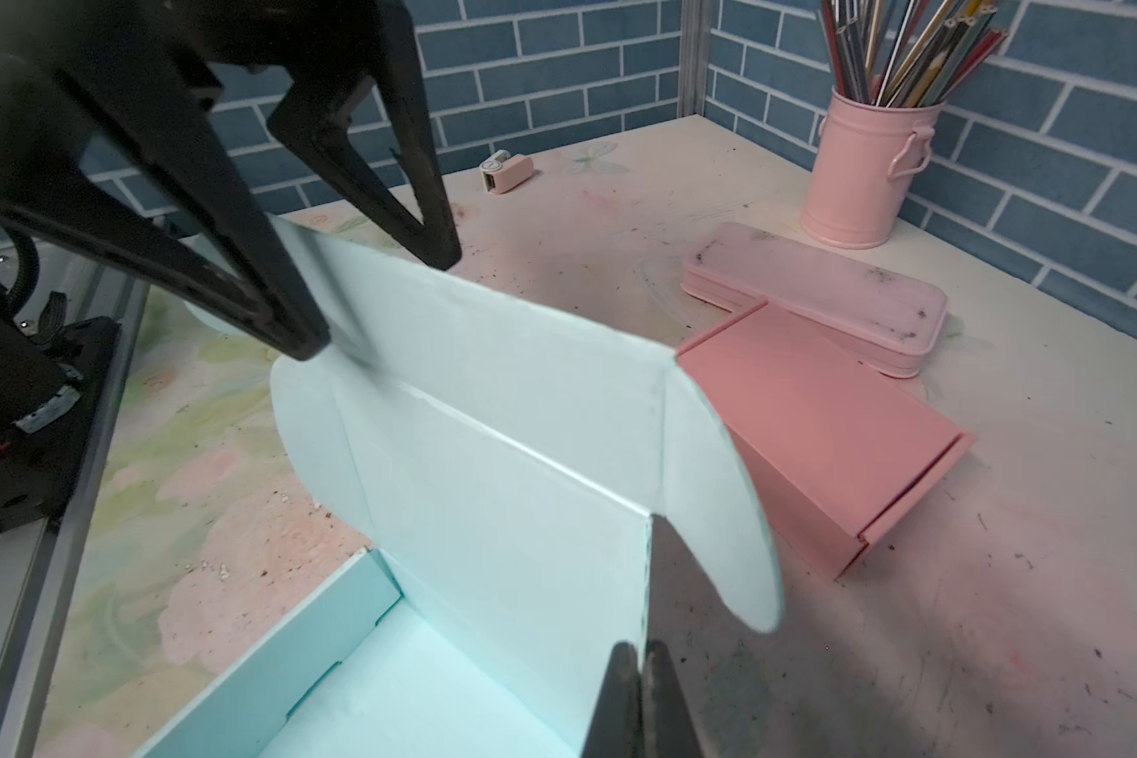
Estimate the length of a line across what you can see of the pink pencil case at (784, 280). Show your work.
Physical size ≈ 19.8 cm
Edges: (698, 246), (937, 341)
Size in the image = √((937 − 698)² + (341 − 246)²) = 257 px
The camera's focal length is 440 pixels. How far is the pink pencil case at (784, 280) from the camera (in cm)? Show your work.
Distance = focal length × physical size ÷ size in the image = 440 × 19.8 ÷ 257 = 33.9 cm
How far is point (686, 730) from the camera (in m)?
0.070
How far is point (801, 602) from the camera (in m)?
0.233
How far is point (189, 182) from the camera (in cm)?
9.2
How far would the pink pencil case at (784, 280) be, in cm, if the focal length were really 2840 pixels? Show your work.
Distance = focal length × physical size ÷ size in the image = 2840 × 19.8 ÷ 257 = 218.8 cm
